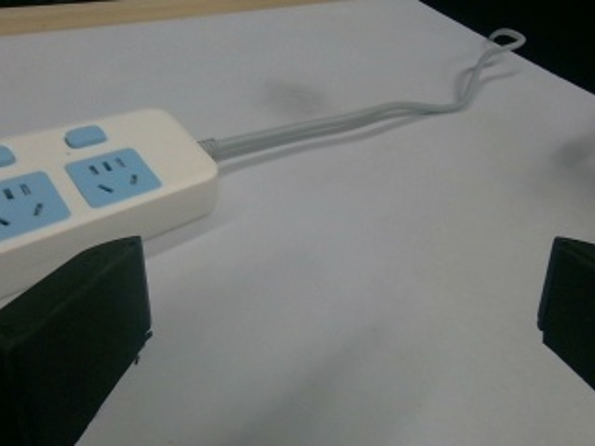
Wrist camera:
> Is the surface at (x=320, y=149) less than 700 millimeters from the camera? Reply YES or NO.
YES
> Which is further into the scene, the strip at (x=52, y=199) or the surface at (x=302, y=275)? Reply in plain English.
The surface at (x=302, y=275).
> Kindly provide the distance between the strip at (x=52, y=199) and the surface at (x=287, y=36). Report lengths in mm. Reply in plain English.
315 millimeters or so.
> What's the as-the-crow-flies distance from the surface at (x=519, y=266) to the surface at (x=302, y=275)? Report lengths in mm. Reply in plain English.
Straight line: 153 millimeters.
> Give me the direct distance from the surface at (x=326, y=333) to the surface at (x=346, y=186). Report lengths in mm. Reply in plain English.
About 114 millimeters, straight-line.
